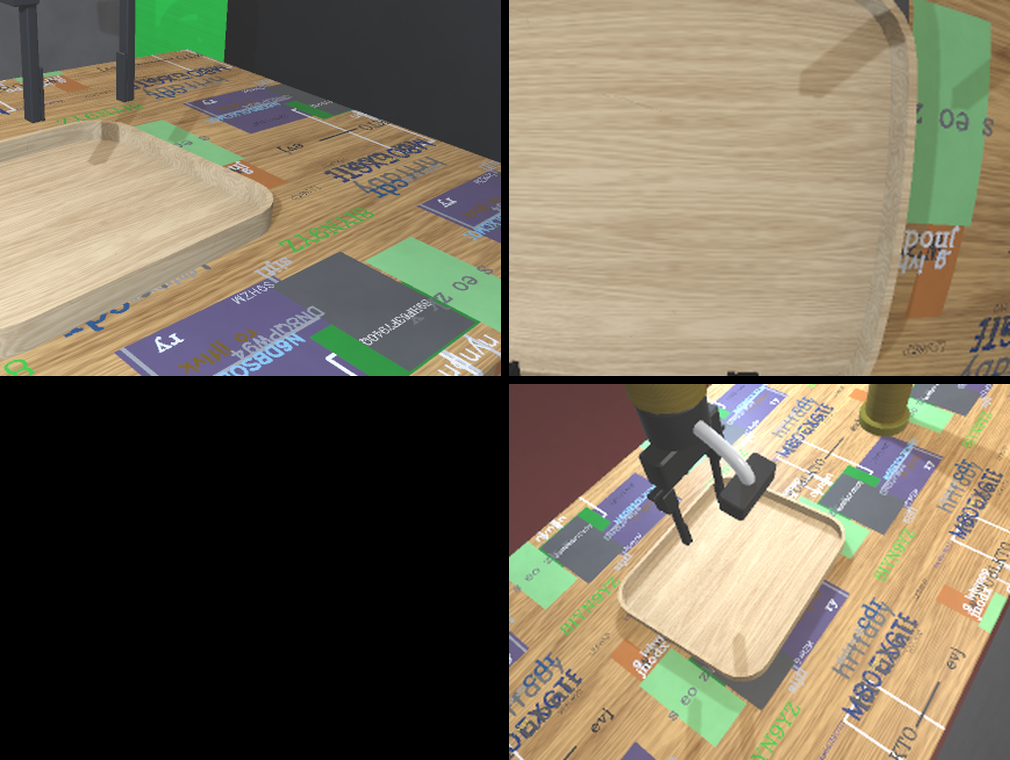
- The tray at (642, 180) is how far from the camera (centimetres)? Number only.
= 20
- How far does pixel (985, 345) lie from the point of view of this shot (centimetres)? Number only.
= 29
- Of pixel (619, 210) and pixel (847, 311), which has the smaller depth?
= pixel (619, 210)
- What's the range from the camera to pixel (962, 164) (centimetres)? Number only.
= 25
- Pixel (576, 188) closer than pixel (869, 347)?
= yep
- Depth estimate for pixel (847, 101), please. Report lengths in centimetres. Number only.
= 22
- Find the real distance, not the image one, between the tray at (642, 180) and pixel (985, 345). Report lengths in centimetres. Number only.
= 28
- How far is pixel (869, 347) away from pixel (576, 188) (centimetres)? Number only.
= 19
